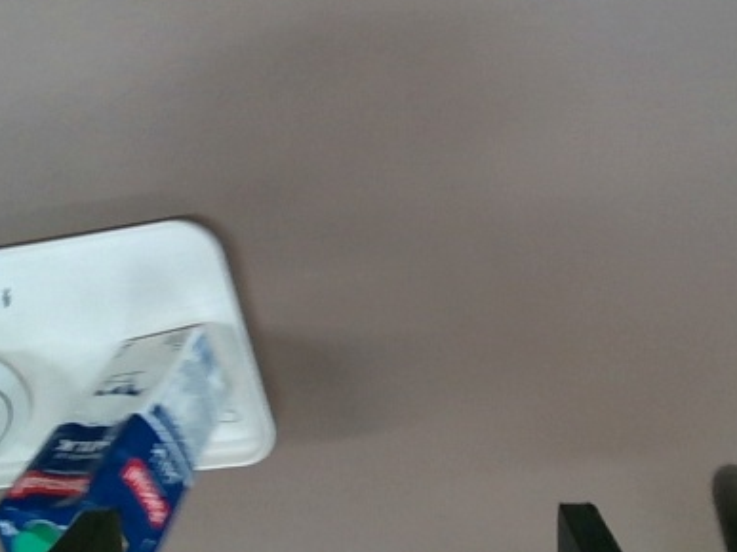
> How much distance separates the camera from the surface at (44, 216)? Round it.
About 57cm
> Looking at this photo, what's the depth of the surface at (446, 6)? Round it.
About 47cm
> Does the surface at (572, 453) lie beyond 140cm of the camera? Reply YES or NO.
NO
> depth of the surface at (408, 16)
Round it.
About 47cm
